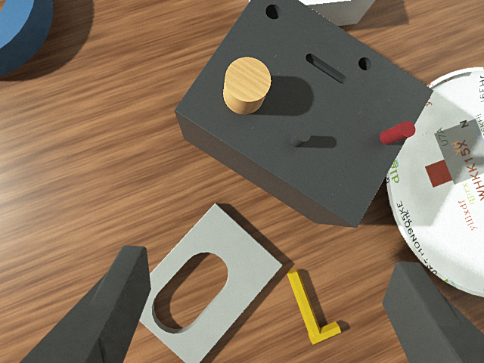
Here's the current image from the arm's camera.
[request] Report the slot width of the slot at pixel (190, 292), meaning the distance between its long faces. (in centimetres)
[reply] Approximately 3.3 cm.
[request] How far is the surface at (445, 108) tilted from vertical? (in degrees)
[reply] Approximately 73°.
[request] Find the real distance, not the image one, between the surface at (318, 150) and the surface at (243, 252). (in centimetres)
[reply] Approximately 9.4 cm.
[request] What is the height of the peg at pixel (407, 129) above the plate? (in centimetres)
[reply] Approximately 1.9 cm.
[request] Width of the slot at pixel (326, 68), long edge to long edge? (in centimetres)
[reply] Approximately 0.5 cm.
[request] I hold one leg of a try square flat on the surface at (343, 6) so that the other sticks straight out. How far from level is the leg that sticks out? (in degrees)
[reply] Approximately 0°.
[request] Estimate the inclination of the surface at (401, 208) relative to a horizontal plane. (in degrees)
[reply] Approximately 26°.
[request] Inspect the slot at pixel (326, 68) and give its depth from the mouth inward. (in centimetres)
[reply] Approximately 0.4 cm.
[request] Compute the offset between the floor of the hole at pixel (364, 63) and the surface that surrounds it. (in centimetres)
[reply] Approximately 0.8 cm.
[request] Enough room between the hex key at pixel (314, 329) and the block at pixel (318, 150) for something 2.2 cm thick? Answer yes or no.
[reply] Yes.
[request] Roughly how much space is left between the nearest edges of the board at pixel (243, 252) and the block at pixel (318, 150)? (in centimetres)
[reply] Approximately 2.8 cm.
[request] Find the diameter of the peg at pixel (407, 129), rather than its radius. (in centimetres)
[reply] Approximately 0.8 cm.
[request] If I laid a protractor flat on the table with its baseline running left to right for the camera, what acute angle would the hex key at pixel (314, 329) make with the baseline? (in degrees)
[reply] Approximately 70°.
